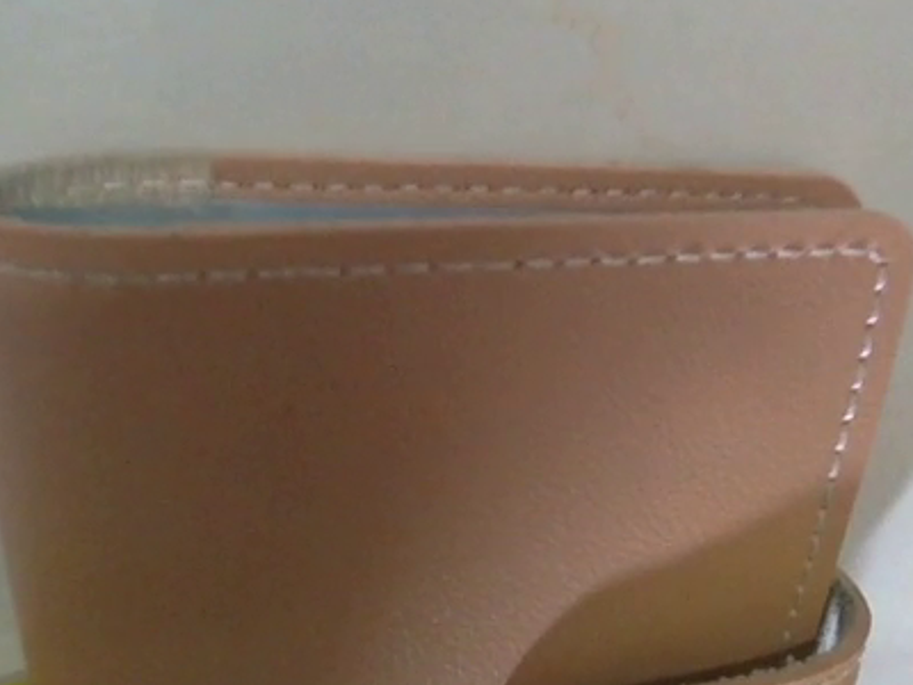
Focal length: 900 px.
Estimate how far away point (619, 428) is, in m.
0.071
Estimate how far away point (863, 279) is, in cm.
7.2
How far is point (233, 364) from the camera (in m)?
0.061
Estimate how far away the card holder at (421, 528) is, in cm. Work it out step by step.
Physical size ≈ 7.1 cm
Edges: (5, 546), (841, 546)
Size in pixels = 841 - 5 = 836 px
Depth = focal length × physical size / size in pixels = 900 × 7.1 / 836 = 7.6 cm
